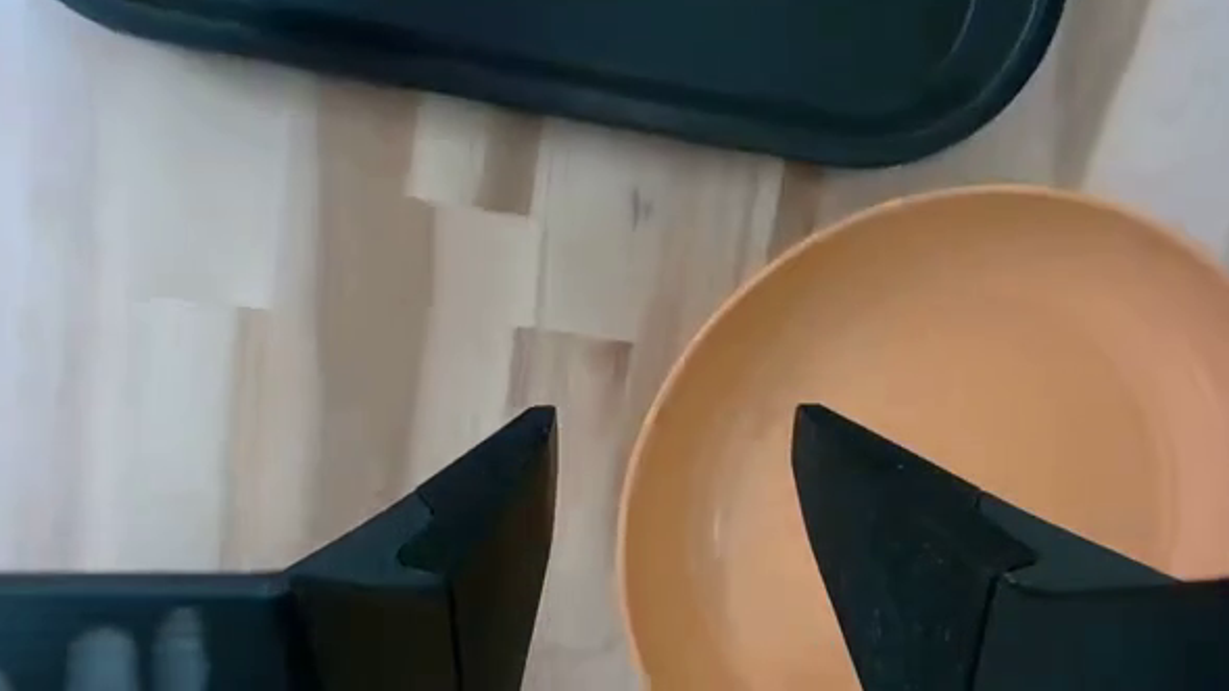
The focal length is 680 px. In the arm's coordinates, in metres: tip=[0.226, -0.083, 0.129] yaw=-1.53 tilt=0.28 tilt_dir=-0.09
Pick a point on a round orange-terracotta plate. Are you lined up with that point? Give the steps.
Round orange-terracotta plate: at (996, 318)
Spot straight below the gripper: (637, 344)
Error right in the image ≈ 0.137 m
Error up in the image ≈ 0.008 m
Image right, in the arm's axes = (cos(yaw), sin(yaw)) = (cos(-1.53), sin(-1.53)) = (0.041, -0.999)
Image up, in the arm's axes = (-sin(yaw), cos(yaw)) = (0.999, 0.041)
Move = error right × image right + error up × image up = 0.137 × (0.041, -0.999) + 0.008 × (0.999, 0.041) = (0.014, -0.137) m
Target = tip + move = (0.226, -0.083) + (0.014, -0.137) = (0.240, -0.220) m
Distance to move = √(0.014² + (-0.137)²) = 0.138 m
Lined up (within 0.02 m)? 0.138 ≥ 0.02, so no
